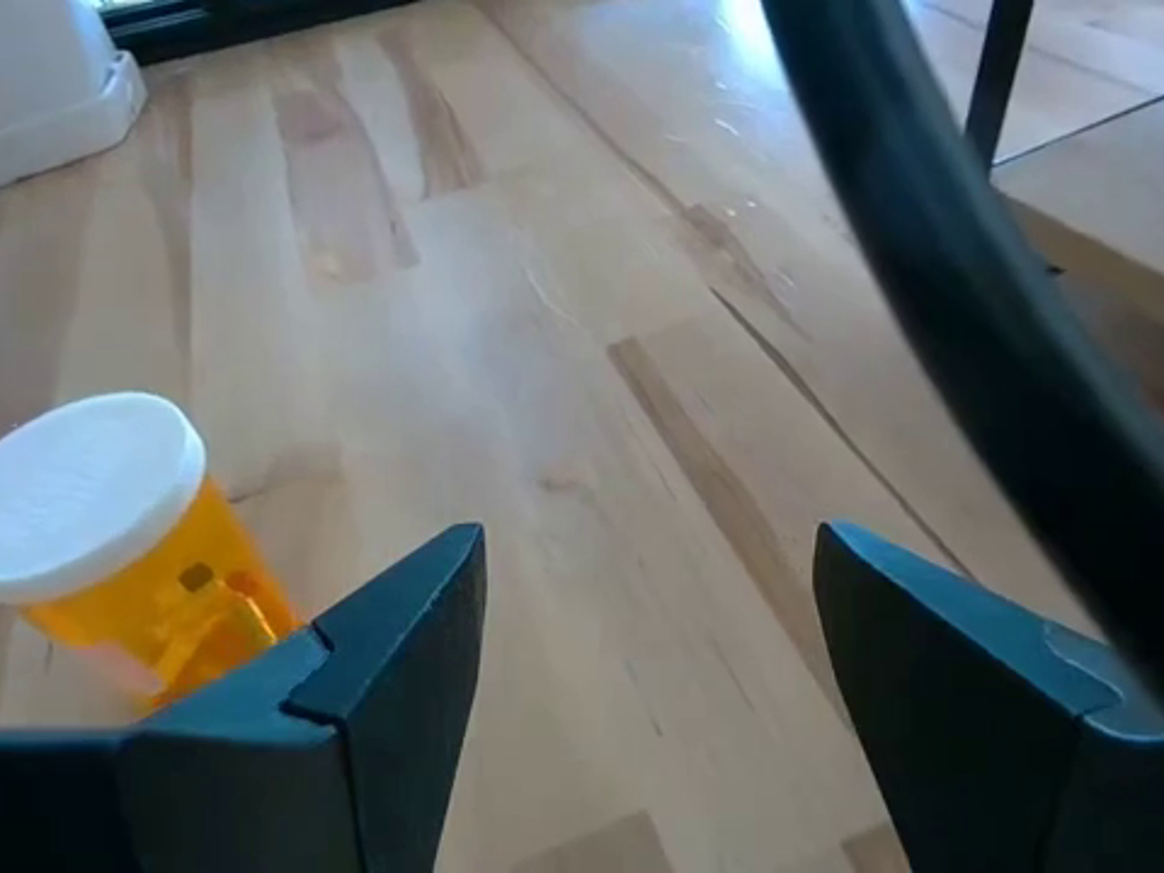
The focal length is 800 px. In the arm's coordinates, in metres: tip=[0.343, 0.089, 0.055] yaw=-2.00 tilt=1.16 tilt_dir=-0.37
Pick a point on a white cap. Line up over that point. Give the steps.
White cap: pixel (73, 493)
Where the gripper would land: (700, 783)
Gap right in the image ≈ -0.106 m
Gap up in the image ≈ 0.030 m
Image right, in the arm's axes = (cos(yaw), sin(yaw)) = (cos(-2.00), sin(-2.00)) = (-0.416, -0.909)
Image up, in the arm's axes = (-sin(yaw), cos(yaw)) = (0.909, -0.416)
Move = gap right * image right + gap up * image up = -0.106 * (-0.416, -0.909) + 0.030 * (0.909, -0.416) = (0.071, 0.084) m
Goal = tip + move = (0.343, 0.089) + (0.071, 0.084) = (0.414, 0.173) m
Distance to move = sqrt(0.071^2 + 0.084^2) = 0.110 m
Already lined up (within 0.02 m)? 0.110 >= 0.02, so no
